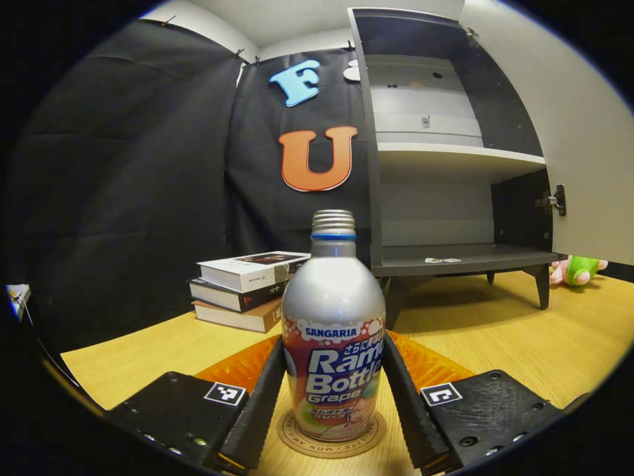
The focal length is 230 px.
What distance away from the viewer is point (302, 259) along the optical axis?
49.5 centimetres

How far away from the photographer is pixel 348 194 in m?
0.74

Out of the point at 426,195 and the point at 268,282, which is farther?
the point at 426,195

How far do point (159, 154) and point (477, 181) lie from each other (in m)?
1.01

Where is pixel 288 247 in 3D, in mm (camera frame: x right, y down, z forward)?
(-108, 41, 829)

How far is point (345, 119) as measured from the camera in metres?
0.76

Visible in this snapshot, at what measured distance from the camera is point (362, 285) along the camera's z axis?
4.22 inches

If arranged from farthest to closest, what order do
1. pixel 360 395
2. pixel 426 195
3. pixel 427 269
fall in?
pixel 426 195
pixel 427 269
pixel 360 395

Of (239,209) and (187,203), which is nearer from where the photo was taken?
(187,203)

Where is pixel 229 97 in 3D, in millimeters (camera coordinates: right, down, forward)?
(-445, -760, 826)

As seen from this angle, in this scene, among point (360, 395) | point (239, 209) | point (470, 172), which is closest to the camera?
point (360, 395)

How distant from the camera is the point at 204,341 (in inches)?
12.50

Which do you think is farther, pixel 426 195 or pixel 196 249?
pixel 196 249

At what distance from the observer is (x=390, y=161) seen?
1.147 ft

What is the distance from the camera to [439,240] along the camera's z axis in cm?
53.0

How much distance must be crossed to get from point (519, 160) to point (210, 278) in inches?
24.77

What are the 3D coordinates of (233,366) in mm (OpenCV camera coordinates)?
(-47, 77, 96)

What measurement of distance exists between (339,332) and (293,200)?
741 millimetres

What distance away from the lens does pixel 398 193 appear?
539mm

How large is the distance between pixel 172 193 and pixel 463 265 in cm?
87.4

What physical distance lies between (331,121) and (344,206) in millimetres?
401

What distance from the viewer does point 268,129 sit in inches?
33.04

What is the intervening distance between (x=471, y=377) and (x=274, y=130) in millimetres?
1000
